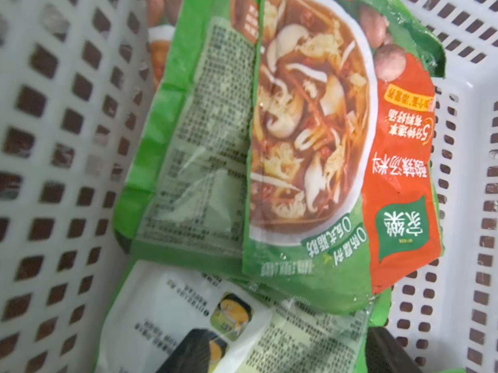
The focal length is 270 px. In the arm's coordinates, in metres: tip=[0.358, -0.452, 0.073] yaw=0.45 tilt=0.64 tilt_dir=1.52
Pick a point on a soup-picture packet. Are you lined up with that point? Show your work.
Soup-picture packet: pixel (319, 132)
Where the gripper would land if lowered vertically: (262, 306)
Offset right in the picture ~ 0.021 m
Offset up in the picture ~ 0.074 m
Picture right, in the arm's axes = (cos(yaw), sin(yaw)) = (cos(0.45), sin(0.45)) = (0.900, 0.435)
Picture up, in the arm's axes = (-sin(yaw), cos(yaw)) = (-0.435, 0.900)
Move = offset right * picture right + offset up * picture up = 0.021 * (0.900, 0.435) + 0.074 * (-0.435, 0.900) = (-0.013, 0.076) m
New position = tip + move = (0.358, -0.452) + (-0.013, 0.076) = (0.345, -0.376) m
Length of the move = sqrt((-0.013)**2 + 0.076**2) = 0.077 m
Lined up (within 0.02 m)? 0.077 >= 0.02, so no
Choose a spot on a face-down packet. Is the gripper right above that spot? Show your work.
Face-down packet: pixel (248, 347)
Where the gripper would land if lowered vertically: (262, 306)
Offset right in the picture ~ -0.006 m
Offset up in the picture ~ -0.016 m
Picture right, in the arm's axes = (cos(yaw), sin(yaw)) = (cos(0.45), sin(0.45)) = (0.900, 0.435)
Picture up, in the arm's axes = (-sin(yaw), cos(yaw)) = (-0.435, 0.900)
Move = offset right * picture right + offset up * picture up = -0.006 * (0.900, 0.435) + (-0.016) * (-0.435, 0.900) = (0.002, -0.017) m
New position = tip + move = (0.358, -0.452) + (0.002, -0.017) = (0.360, -0.469) m
Length of the move = sqrt(0.002**2 + (-0.017)**2) = 0.017 m
Lined up (within 0.02 m)? 0.017 < 0.02, so yes
